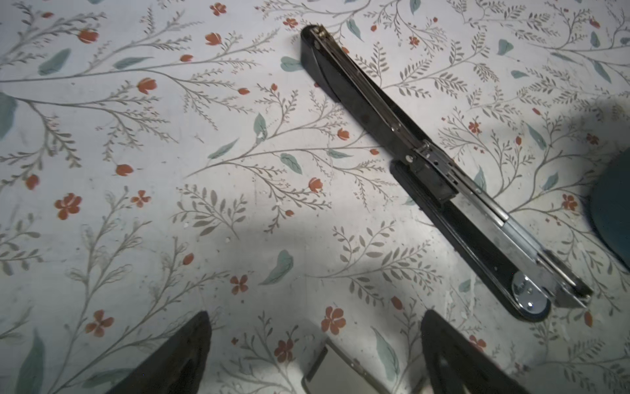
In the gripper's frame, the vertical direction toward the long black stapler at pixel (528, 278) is down.
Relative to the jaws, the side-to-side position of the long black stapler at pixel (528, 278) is 148 mm right.
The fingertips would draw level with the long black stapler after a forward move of 50 mm.
